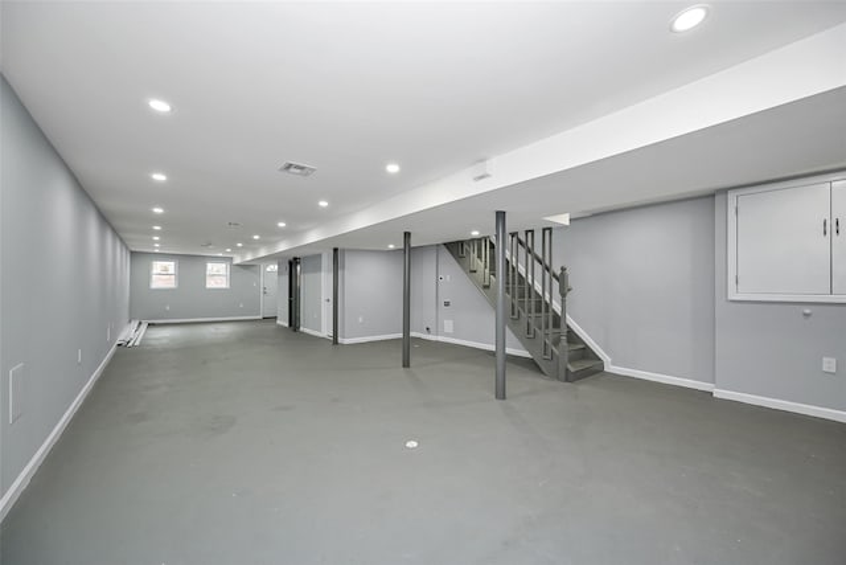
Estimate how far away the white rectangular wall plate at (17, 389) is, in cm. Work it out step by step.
Edge pixels: (16, 365), (13, 423)
Real size ≈ 37.0 cm
Size in the image = √((16 − 13)² + (423 − 365)²) = 58 px
Focal length ≈ 350 px
Distance = focal length × real size / size in the image = 350 × 37.0 / 58 = 223.3 cm
